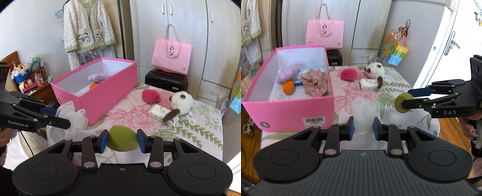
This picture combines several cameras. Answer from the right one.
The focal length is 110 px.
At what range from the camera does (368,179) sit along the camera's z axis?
0.039 meters

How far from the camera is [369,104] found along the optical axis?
157 mm

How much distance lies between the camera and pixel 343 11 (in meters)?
0.808

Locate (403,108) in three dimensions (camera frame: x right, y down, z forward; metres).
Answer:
(0.083, 0.030, 0.215)

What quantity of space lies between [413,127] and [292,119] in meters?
0.216

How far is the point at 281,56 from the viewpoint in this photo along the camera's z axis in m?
0.334

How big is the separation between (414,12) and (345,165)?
1.059 m

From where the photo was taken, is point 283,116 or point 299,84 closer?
point 283,116

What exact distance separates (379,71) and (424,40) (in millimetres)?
553

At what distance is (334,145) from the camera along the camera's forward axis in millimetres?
67

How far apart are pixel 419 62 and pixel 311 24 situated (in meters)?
0.916

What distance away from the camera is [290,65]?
0.375 meters

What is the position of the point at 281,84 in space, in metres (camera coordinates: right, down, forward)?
(-0.288, -0.031, 0.325)

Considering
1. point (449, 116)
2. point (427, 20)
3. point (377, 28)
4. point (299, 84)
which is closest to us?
point (449, 116)

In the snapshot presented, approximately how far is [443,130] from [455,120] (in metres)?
0.323

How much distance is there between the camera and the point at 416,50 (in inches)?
30.25

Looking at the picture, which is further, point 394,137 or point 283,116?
point 283,116

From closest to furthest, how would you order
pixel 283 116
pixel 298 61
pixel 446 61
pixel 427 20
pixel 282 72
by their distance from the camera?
pixel 283 116
pixel 282 72
pixel 298 61
pixel 427 20
pixel 446 61

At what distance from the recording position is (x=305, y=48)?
1.181ft

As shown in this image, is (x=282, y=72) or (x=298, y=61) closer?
(x=282, y=72)

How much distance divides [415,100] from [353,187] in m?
0.189

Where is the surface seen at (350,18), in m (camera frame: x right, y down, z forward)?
(-0.116, -0.695, 0.888)

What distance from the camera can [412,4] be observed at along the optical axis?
0.681 metres
